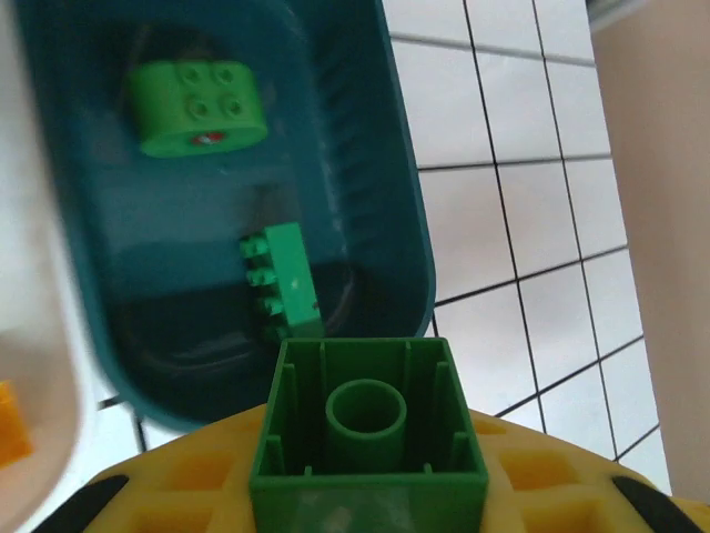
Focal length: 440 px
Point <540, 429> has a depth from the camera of 0.374 m.
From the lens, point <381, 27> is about 0.244 m away.
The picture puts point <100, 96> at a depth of 0.213 m.
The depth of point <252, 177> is 0.253 m.
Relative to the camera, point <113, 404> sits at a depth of 0.211 m.
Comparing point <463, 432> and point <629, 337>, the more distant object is point <629, 337>.
